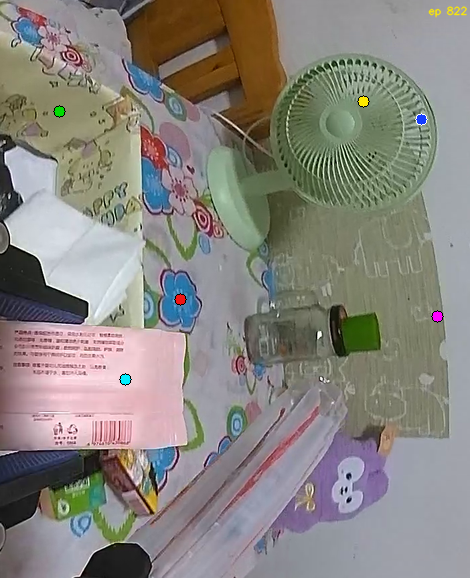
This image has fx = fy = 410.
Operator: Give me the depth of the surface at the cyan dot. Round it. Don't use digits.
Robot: twelve centimetres
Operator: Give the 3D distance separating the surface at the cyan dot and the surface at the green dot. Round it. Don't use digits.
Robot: twenty-four centimetres
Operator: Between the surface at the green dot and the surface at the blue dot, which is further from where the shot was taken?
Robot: the surface at the blue dot
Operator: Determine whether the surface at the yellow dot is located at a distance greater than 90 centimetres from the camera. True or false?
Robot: false
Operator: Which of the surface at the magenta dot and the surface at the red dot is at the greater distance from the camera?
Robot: the surface at the magenta dot
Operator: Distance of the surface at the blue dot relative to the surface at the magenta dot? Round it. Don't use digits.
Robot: thirty-two centimetres
